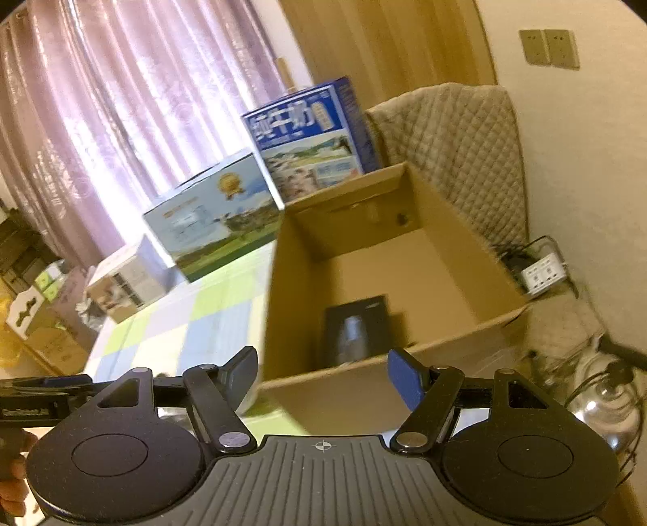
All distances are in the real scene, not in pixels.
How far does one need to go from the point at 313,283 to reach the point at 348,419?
273 millimetres

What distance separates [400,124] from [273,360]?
58.6 centimetres

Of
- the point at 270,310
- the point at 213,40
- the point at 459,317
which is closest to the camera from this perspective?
the point at 270,310

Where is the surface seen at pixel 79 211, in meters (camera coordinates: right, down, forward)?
(-1.446, -0.405, 1.324)

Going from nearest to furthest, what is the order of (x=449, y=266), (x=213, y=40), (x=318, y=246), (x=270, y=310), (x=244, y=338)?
(x=270, y=310), (x=449, y=266), (x=244, y=338), (x=318, y=246), (x=213, y=40)

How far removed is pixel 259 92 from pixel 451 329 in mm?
1338

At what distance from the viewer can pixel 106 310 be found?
0.62 metres

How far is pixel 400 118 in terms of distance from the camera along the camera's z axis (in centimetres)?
59.7

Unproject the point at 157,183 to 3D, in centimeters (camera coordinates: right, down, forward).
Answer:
(-87.6, -51.2, 137.3)

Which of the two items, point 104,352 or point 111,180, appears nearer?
point 104,352

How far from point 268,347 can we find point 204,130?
1425 millimetres

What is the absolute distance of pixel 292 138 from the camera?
1.832ft

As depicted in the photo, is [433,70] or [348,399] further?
[433,70]

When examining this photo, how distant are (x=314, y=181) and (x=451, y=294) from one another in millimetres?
377

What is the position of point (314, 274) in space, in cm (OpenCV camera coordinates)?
(-1.5, -1.0, 51.2)

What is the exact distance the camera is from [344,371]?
20.2 centimetres

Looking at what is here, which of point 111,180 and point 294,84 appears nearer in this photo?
point 294,84

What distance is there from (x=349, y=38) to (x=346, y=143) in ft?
0.93

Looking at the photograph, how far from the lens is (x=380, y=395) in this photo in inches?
8.89

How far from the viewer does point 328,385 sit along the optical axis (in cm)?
21.2

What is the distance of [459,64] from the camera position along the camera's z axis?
568mm

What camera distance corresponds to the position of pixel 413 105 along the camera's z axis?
590 millimetres

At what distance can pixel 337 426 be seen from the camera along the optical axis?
0.841ft
